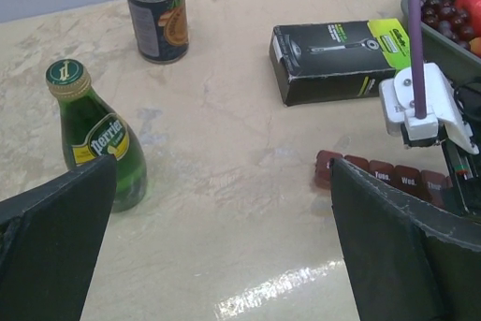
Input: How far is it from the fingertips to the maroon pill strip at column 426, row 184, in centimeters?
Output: Approx. 32cm.
